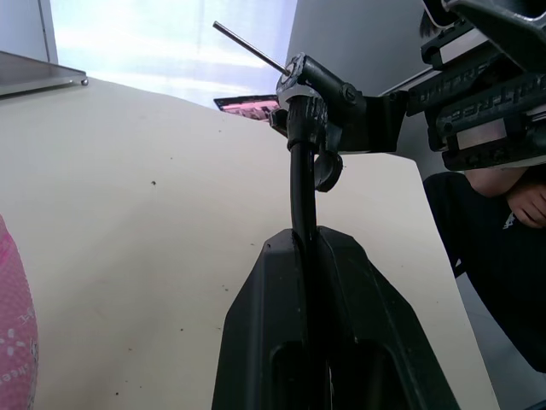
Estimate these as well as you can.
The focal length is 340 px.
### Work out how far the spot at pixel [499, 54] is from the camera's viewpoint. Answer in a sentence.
The camera's distance to the spot at pixel [499, 54] comes out to 11.4 cm.

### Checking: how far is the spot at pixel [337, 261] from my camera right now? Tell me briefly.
The depth of the spot at pixel [337, 261] is 7.1 cm.

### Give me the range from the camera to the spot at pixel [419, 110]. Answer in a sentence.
The camera's distance to the spot at pixel [419, 110] comes out to 14.2 cm.

